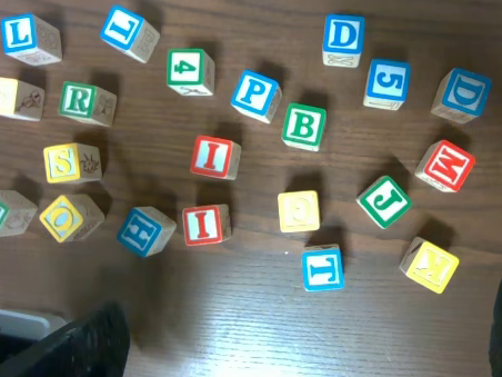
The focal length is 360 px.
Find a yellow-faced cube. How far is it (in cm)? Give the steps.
Position in the image: (299, 217)
Edges: (297, 191), (300, 230)
Apparent size = √((300 - 297)² + (230 - 191)²) = 39 px
True size ≈ 3.0 cm
Distance = focal length · true size / apparent size = 360 · 3.0 / 39 = 27.7 cm
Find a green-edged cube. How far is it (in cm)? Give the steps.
Position in the image: (383, 200)
Edges: (368, 215), (400, 188)
Apparent size = √((400 - 368)² + (215 - 188)²) = 42 px
True size ≈ 3.2 cm
Distance = focal length · true size / apparent size = 360 · 3.2 / 42 = 27.4 cm
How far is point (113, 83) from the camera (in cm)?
32.5
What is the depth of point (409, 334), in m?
0.298
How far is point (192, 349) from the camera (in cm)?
31.4
